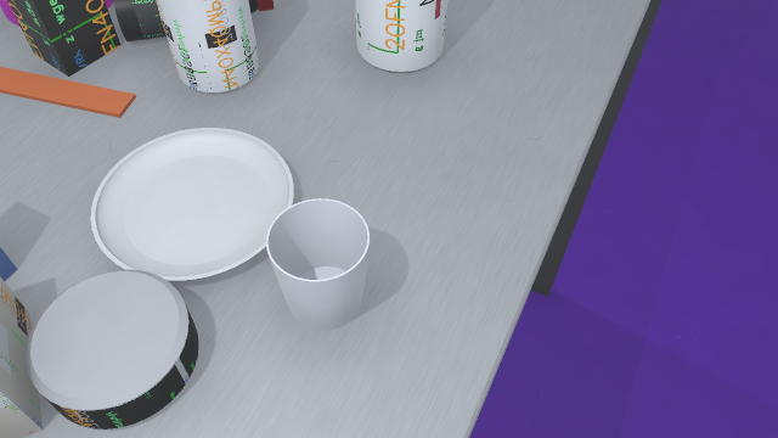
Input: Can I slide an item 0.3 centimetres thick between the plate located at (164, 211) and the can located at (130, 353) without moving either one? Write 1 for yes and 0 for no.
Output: 1
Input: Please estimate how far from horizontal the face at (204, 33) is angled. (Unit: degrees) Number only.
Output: 90
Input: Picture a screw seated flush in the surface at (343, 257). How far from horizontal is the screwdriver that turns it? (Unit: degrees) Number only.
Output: 5
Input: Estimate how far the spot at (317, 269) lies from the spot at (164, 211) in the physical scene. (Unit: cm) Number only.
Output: 11.6
